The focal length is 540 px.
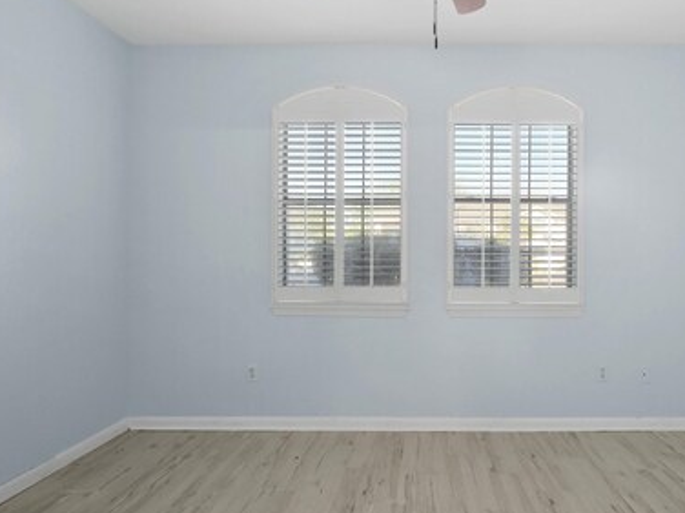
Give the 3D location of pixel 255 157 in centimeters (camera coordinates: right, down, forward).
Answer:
(-62, -74, 411)

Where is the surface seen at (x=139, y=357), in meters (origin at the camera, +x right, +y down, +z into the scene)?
(-1.46, 0.74, 4.22)

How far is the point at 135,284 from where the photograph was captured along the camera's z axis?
4.23 m

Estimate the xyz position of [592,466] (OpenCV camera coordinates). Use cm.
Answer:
(153, 128, 309)

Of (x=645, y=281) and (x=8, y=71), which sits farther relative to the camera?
(x=645, y=281)

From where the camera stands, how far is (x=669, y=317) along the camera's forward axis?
3.65m

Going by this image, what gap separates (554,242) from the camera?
379 centimetres

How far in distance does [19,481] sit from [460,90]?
144 inches

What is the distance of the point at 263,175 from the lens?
410cm

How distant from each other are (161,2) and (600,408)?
4038mm

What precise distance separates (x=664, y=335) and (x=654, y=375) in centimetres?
30

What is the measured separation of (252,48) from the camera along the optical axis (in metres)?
4.14

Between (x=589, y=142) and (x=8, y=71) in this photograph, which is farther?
(x=589, y=142)

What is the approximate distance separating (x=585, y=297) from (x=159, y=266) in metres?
3.17

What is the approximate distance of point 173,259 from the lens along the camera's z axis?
4.20 metres

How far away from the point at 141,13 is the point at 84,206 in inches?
51.6

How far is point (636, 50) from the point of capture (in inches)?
145

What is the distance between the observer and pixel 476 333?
3.85m

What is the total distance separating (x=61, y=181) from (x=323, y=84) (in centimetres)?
184

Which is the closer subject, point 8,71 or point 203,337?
point 8,71

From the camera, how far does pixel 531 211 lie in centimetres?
381
